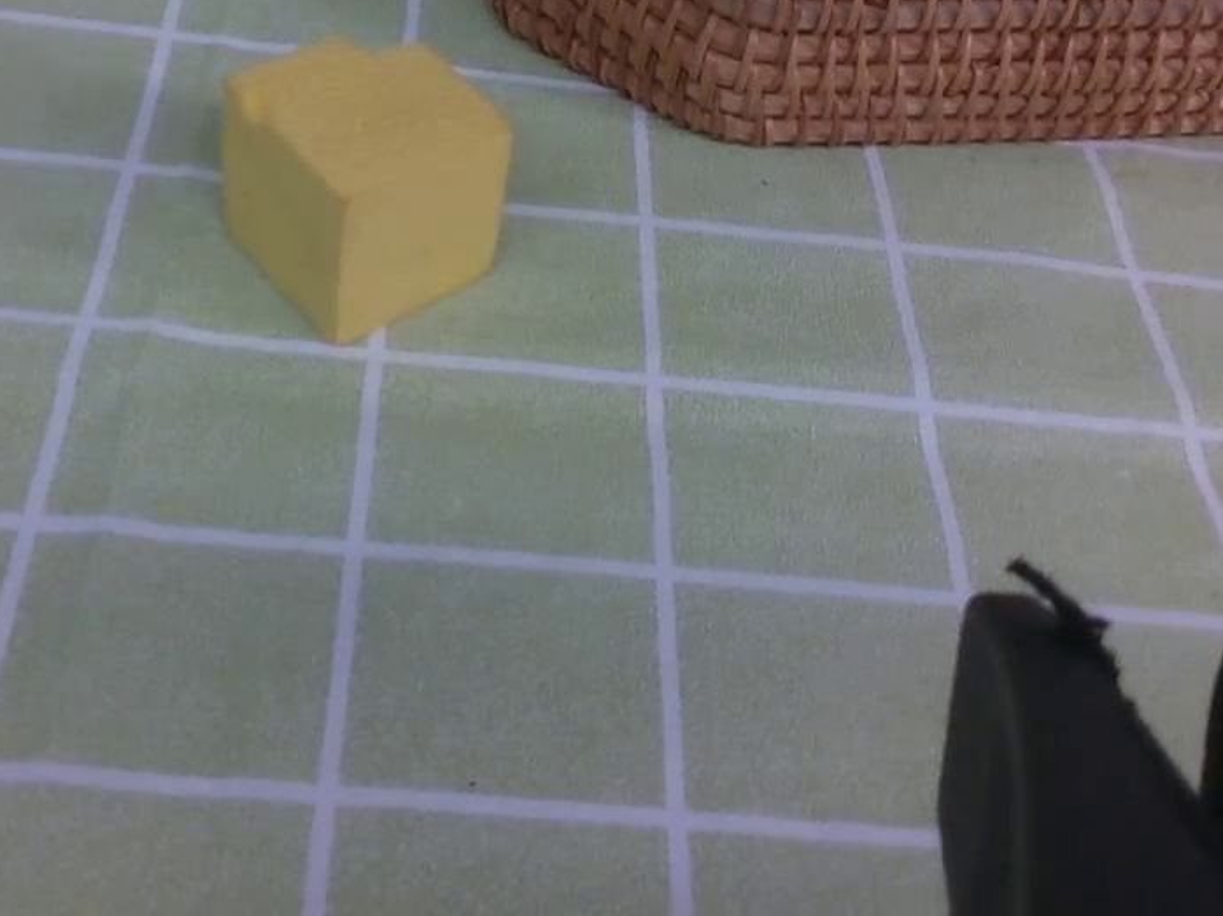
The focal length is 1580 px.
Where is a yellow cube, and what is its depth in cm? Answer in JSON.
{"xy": [361, 139], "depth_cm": 25.4}
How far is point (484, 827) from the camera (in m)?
0.217
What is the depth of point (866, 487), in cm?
27.1
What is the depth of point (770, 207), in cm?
31.9
